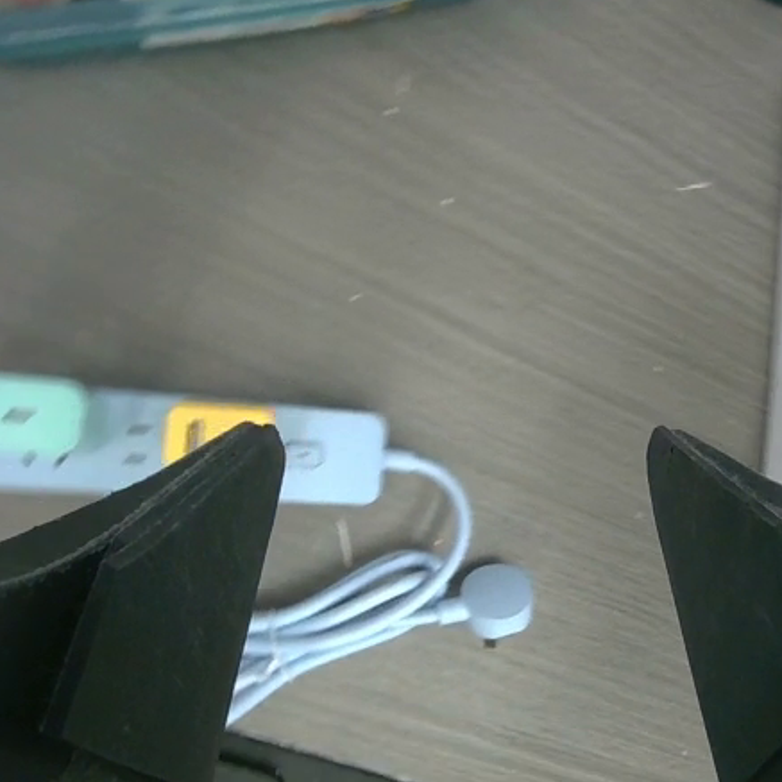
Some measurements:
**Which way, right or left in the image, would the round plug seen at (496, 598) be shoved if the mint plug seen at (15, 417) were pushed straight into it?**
right

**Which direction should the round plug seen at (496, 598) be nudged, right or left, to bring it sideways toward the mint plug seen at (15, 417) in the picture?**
left

